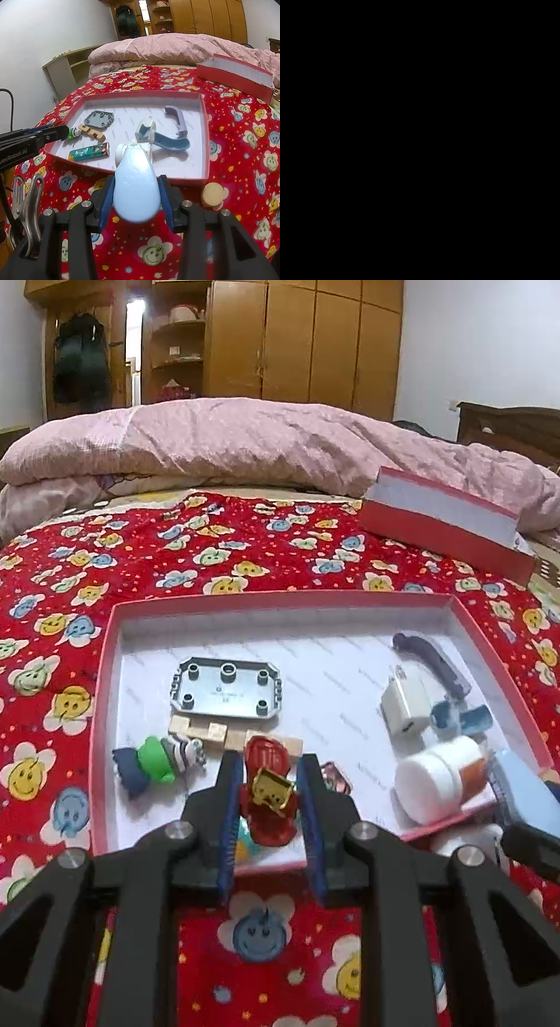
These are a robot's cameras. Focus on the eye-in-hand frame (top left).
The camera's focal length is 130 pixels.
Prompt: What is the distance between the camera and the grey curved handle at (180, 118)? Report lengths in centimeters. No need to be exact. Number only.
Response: 21

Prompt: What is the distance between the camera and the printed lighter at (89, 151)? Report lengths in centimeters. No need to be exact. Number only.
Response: 21

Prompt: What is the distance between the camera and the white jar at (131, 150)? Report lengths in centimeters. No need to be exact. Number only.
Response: 13

